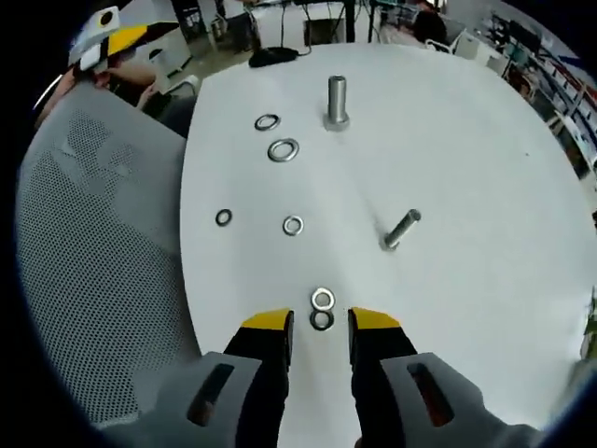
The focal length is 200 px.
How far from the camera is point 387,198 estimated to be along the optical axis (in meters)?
0.180

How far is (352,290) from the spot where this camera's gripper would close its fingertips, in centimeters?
3.3

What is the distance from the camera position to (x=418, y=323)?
13.5cm

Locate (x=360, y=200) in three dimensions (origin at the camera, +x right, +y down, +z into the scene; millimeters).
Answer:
(47, -21, 182)

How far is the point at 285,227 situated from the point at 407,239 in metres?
0.111

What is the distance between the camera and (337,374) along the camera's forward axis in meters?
0.125

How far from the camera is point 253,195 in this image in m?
0.194

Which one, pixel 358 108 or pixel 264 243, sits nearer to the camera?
pixel 264 243

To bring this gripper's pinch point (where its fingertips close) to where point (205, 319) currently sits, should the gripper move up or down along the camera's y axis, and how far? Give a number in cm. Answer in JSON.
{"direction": "down", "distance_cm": 3.6}

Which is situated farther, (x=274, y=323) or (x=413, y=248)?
(x=413, y=248)

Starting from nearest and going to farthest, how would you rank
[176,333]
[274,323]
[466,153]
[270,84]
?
[274,323]
[176,333]
[466,153]
[270,84]

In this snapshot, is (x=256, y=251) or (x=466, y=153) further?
(x=466, y=153)

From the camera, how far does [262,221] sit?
0.182m

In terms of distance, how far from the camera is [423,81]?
273 mm

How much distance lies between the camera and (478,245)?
0.153 metres

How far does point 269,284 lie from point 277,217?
61mm

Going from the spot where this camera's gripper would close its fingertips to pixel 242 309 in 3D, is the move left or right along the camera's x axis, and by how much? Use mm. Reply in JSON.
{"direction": "left", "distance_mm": 72}

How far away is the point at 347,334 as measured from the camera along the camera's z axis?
5.45 inches

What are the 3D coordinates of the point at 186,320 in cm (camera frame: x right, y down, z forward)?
(-13.9, 10.9, 16.6)

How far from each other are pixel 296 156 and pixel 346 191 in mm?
70

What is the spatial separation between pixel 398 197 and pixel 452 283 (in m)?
0.101

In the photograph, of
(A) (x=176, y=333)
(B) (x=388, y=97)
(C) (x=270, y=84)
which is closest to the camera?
(A) (x=176, y=333)

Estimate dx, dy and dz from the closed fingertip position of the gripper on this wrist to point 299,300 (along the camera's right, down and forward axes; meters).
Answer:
(-0.021, 0.008, 0.025)

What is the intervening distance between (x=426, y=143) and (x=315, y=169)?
15.0cm

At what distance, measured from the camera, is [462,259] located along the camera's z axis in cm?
15.0

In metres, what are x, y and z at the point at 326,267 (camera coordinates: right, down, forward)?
(0.012, 0.037, 0.161)

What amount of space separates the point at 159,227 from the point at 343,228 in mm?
210
